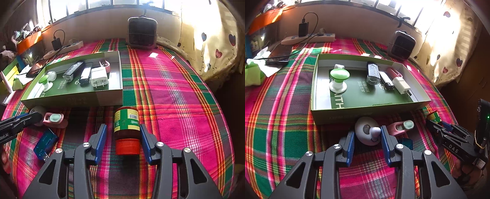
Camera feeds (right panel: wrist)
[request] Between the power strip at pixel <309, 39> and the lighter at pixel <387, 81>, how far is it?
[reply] ~362 millimeters.
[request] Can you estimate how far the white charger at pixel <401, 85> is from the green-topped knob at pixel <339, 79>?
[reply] ~143 millimeters.
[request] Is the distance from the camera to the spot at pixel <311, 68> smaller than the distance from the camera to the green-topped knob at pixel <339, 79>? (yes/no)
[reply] No.
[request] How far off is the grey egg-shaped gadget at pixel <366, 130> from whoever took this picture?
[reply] ~112 millimeters.
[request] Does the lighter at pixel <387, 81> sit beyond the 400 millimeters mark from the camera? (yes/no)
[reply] No.
